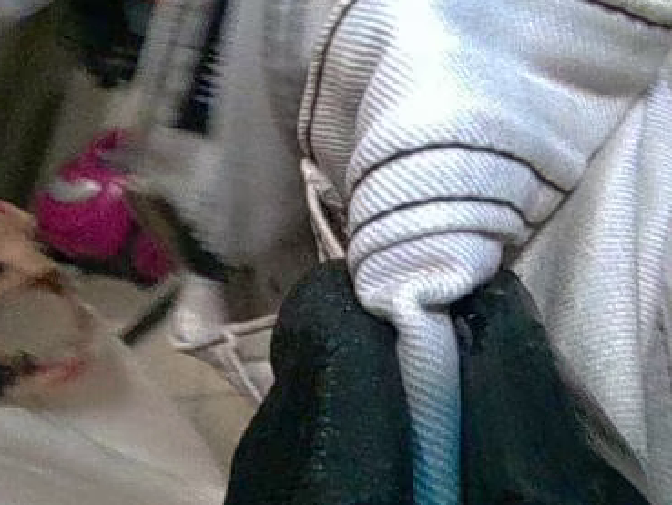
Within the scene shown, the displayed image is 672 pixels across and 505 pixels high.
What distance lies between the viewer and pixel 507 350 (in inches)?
2.76

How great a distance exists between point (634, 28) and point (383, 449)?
0.072m

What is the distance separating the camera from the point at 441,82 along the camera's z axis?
3.39 inches

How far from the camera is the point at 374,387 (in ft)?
0.227

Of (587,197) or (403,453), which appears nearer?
(403,453)

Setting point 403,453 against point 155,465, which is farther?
point 155,465

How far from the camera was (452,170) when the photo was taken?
0.082 metres

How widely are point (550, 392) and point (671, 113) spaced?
62 mm

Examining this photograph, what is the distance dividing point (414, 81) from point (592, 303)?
36mm

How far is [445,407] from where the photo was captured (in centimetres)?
6.9

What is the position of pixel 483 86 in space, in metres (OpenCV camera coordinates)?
(0.018, -0.020, 0.088)

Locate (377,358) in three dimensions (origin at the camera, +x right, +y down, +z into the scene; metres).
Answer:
(0.004, 0.010, 0.072)

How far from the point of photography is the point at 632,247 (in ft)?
0.315

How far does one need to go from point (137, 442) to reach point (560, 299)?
0.562 meters

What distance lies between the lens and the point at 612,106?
10.4 cm

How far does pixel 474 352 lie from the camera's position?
0.232 ft

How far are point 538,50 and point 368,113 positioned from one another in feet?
0.079

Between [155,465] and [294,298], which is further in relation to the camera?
[155,465]

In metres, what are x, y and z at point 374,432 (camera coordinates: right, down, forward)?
(0.003, 0.016, 0.065)

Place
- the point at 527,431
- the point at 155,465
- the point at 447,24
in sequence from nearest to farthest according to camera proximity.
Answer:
1. the point at 527,431
2. the point at 447,24
3. the point at 155,465

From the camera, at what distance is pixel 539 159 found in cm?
9.1

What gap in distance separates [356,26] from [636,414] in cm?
6.0

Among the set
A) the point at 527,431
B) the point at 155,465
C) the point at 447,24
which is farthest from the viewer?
the point at 155,465
